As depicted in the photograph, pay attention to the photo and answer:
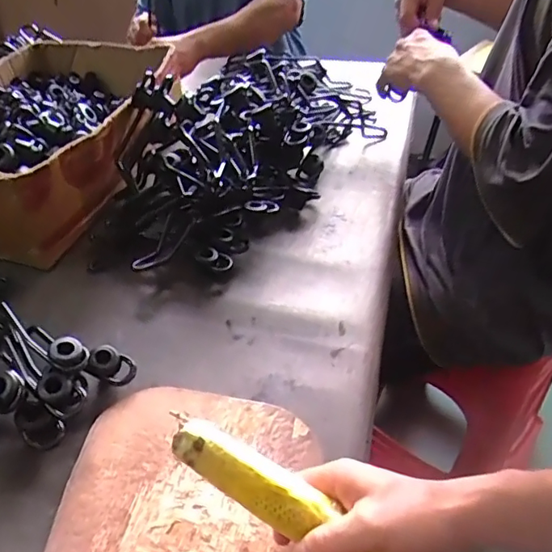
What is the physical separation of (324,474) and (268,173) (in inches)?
20.25

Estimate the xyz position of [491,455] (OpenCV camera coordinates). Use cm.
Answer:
(45.7, 38.4, 114.1)

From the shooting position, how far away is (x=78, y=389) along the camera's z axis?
0.460 m

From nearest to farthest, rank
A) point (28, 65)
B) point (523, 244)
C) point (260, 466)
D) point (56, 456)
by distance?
point (260, 466)
point (56, 456)
point (523, 244)
point (28, 65)

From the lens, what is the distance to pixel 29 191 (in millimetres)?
573

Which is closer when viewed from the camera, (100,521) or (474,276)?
(100,521)

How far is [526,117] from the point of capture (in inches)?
24.63

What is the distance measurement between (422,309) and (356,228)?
0.599 ft

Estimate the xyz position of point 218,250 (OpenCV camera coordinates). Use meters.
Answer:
(-0.071, -0.030, 0.638)

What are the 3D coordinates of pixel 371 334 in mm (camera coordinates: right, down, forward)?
(101, 64, 573)

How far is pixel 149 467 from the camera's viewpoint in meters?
0.438

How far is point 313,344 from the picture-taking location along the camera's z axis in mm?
563

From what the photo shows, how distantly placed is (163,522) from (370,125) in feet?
2.345

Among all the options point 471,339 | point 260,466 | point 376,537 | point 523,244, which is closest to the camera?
point 376,537

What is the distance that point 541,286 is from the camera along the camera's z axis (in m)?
0.784

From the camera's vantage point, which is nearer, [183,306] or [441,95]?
[183,306]

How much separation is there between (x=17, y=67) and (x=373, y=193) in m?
0.638

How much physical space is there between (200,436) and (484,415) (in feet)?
2.745

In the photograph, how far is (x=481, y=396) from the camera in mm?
997

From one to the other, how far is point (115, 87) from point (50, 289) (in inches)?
18.86

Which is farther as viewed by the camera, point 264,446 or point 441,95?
point 441,95

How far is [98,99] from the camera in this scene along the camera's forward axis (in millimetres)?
840

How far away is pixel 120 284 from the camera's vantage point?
2.038 ft
